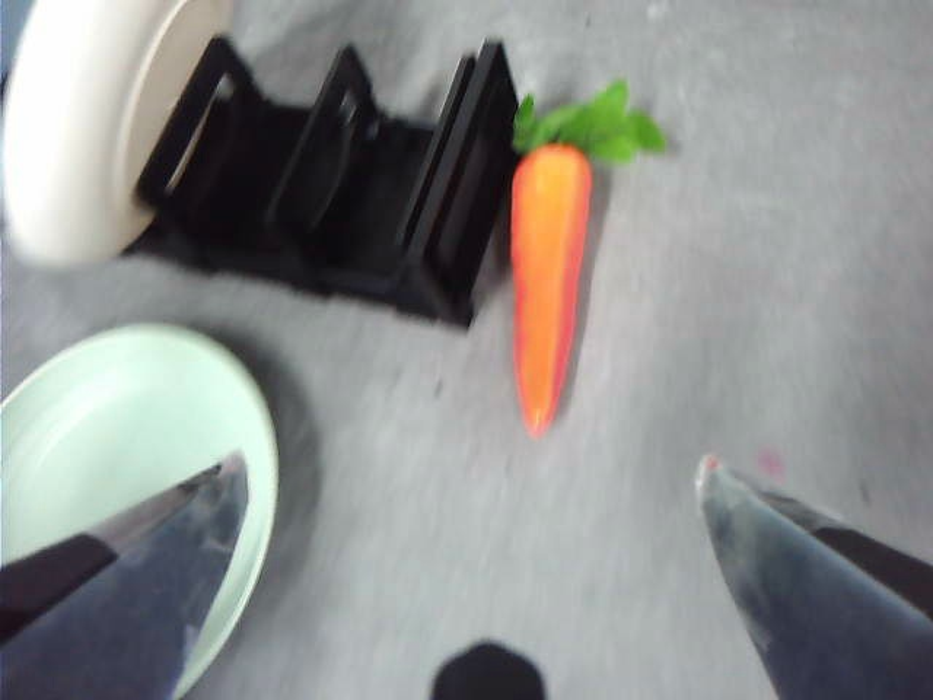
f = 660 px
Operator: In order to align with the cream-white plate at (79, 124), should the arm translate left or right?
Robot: left
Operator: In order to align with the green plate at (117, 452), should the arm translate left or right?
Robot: left
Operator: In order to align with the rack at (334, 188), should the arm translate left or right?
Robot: left
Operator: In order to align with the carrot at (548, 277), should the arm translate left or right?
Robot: right
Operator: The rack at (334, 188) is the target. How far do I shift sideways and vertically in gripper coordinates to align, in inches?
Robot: 3.1 to the left / 0.9 up
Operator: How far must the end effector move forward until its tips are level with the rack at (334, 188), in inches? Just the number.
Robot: 10.1
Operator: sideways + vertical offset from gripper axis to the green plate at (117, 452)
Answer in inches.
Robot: 7.9 to the left / 4.5 down
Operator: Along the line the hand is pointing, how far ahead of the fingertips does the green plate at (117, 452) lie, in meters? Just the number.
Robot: 0.207
